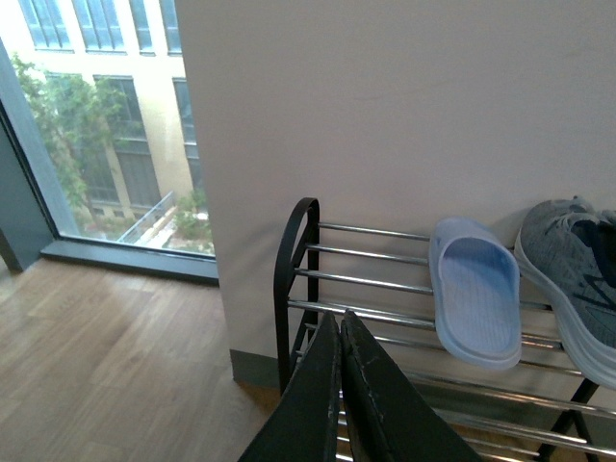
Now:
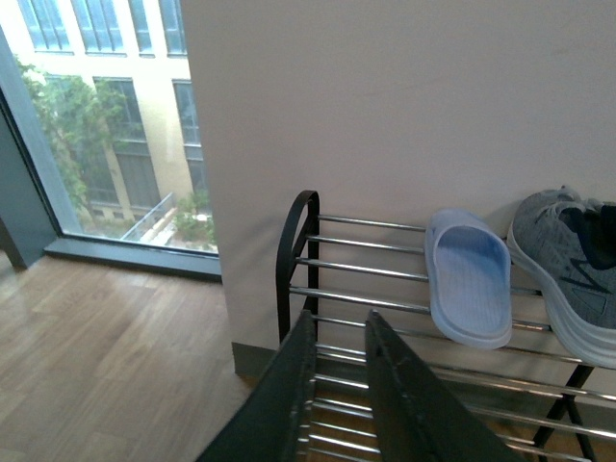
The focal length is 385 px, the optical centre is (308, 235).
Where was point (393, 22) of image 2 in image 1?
[397, 23]
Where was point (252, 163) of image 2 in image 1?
[250, 168]
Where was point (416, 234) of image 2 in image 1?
[420, 243]
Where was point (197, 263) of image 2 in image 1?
[195, 266]
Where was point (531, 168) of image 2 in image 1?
[540, 176]
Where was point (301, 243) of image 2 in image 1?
[301, 253]
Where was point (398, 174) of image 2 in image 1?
[402, 181]
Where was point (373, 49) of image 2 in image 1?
[376, 51]
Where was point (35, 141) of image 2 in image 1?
[30, 141]
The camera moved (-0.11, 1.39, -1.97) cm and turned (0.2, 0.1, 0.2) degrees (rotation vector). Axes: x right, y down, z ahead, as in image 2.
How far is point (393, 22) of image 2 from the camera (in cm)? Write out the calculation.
In image 1: (397, 23)
Lens distortion: small
Corrected for the turn = (397, 23) rotated by (-0.2, -0.1, -0.2) degrees = (395, 25)
Parallax in y = 25 - 22 = 3 px, too small to triangulate
Depth by eye ~ 44.6 cm
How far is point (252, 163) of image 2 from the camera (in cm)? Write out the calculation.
In image 1: (250, 168)
Lens distortion: small
Corrected for the turn = (250, 168) rotated by (-0.2, -0.1, -0.2) degrees = (249, 170)
Parallax in y = 170 - 163 = 7 px, too small to triangulate
Depth by eye ~ 58.7 cm
